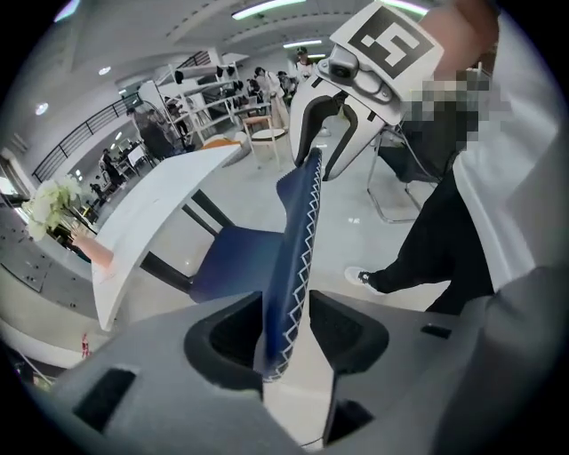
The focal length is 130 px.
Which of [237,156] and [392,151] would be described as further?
[237,156]

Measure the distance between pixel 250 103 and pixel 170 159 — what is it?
10.447 feet

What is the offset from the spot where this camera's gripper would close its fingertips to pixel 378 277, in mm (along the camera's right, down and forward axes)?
(502, 228, 503)

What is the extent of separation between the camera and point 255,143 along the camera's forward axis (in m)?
1.440

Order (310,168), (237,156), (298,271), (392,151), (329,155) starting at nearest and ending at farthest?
(298,271)
(310,168)
(392,151)
(329,155)
(237,156)

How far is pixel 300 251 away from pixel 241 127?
13.623 feet

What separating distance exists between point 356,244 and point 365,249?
74 mm

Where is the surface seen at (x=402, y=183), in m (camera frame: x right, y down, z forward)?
(1.367, -0.490, 1.216)

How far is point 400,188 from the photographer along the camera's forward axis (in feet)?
3.865

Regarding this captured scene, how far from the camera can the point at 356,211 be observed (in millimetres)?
1109

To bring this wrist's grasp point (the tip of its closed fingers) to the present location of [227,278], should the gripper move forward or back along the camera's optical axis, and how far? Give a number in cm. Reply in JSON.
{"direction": "forward", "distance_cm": 39.3}

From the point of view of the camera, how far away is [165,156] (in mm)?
1567

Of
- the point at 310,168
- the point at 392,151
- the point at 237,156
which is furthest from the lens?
the point at 237,156

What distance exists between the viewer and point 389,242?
0.890 meters

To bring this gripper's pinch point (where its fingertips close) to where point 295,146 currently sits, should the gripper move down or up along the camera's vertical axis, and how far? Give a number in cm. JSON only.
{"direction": "up", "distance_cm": 15.3}

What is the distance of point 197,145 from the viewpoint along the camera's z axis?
2192 millimetres

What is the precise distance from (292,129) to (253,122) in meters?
1.464

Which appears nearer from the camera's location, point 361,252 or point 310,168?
point 310,168

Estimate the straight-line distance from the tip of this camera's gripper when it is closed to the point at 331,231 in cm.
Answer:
100.2

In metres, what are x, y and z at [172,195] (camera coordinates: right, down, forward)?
(-0.327, -0.088, 0.321)

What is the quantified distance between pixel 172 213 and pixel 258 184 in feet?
4.512

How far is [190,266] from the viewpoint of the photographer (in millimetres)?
1028

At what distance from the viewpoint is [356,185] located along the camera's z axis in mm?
1305

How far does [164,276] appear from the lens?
39.5 cm

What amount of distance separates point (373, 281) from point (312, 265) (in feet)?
1.339

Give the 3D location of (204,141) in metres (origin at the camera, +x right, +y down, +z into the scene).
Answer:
(-1.498, -1.599, 2.085)

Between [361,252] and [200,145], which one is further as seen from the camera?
[200,145]
